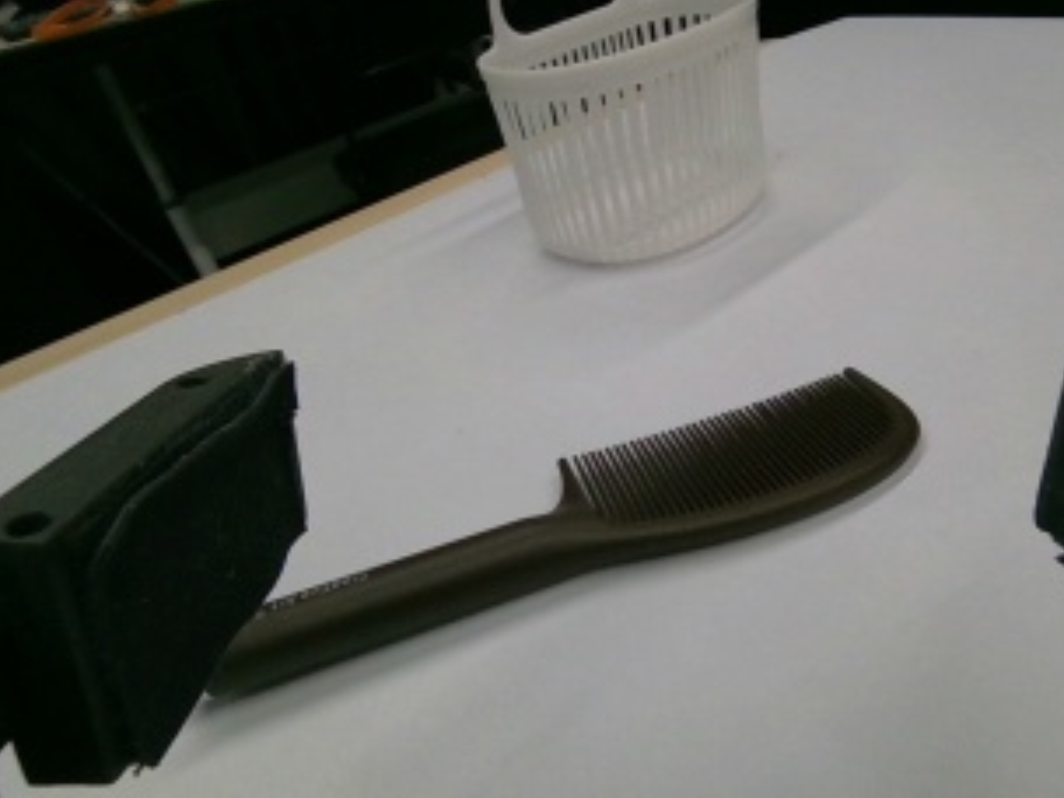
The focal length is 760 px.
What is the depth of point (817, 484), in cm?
21.2
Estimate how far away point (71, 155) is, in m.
1.504
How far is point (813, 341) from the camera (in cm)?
28.1
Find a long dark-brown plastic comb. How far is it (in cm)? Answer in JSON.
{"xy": [680, 491], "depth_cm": 21.8}
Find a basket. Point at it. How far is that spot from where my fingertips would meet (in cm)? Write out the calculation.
Where the fingertips would meet: pixel (684, 392), depth ≈ 11.2 cm
Basket: pixel (624, 89), depth ≈ 30.1 cm
Ahead = object depth - fingertip depth = 30.1 - 11.2 = 18.9 cm
Right of the fingertips ≈ -0.7 cm
Down from the fingertips ≈ -11.7 cm
Straight-line distance = √(ahead² + right² + down²) = √(18.9² + (-0.7)² + (-11.7)²) = 22.2 cm
